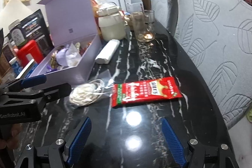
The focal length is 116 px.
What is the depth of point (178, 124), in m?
0.172
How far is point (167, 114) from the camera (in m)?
0.189
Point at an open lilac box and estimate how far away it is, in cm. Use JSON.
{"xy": [76, 75], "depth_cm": 26.8}
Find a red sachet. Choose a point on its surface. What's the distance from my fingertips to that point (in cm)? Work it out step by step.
Where the fingertips would meet: pixel (127, 118), depth ≈ 12.9 cm
Red sachet: pixel (145, 92), depth ≈ 21.9 cm
Ahead = object depth − fingertip depth = 21.9 − 12.9 = 9.0 cm
Right of the fingertips ≈ 3.5 cm
Down from the fingertips ≈ -2.4 cm
Distance = √(ahead² + right² + down²) = √(9.0² + 3.5² + (-2.4)²) = 10.0 cm
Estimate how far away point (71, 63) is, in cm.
32.0
